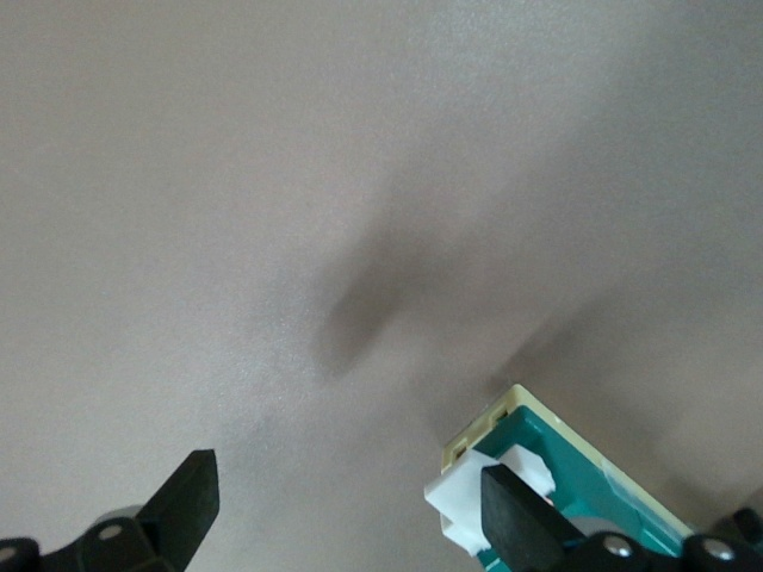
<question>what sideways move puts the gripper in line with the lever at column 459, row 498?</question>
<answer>Right by 0.035 metres.</answer>
